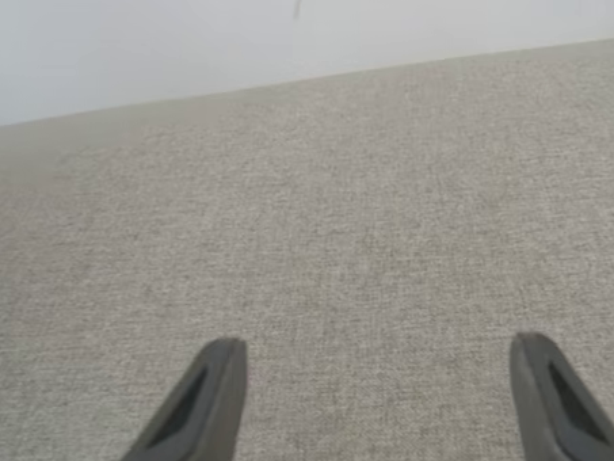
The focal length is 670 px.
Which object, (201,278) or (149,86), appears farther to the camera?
(149,86)

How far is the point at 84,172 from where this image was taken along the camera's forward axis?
11.98 inches

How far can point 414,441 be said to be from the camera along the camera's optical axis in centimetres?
16.0

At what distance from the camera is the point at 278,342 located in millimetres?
196

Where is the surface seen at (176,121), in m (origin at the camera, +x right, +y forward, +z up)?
(-0.061, 0.338, 0.052)

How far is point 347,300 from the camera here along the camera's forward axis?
0.672 feet

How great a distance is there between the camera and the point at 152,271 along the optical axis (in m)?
0.235

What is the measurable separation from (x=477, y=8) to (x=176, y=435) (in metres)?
0.488

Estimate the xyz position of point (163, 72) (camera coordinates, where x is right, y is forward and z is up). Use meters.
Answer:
(-0.116, 0.584, 0.129)

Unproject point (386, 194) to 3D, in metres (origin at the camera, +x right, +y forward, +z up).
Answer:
(0.030, 0.248, 0.013)

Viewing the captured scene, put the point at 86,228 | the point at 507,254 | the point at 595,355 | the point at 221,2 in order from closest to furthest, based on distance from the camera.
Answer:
the point at 595,355 < the point at 507,254 < the point at 86,228 < the point at 221,2

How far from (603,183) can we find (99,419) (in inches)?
7.05

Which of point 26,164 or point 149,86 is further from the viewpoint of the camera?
point 149,86

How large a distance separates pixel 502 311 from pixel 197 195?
0.135m

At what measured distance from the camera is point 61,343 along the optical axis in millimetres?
215

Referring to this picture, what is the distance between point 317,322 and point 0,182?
0.588ft

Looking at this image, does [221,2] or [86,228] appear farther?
[221,2]

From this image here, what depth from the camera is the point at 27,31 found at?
58.3 centimetres

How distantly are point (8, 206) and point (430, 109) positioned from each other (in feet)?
0.594

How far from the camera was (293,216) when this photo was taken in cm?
24.8

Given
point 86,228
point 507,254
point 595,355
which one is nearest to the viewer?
point 595,355

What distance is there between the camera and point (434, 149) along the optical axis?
0.270m
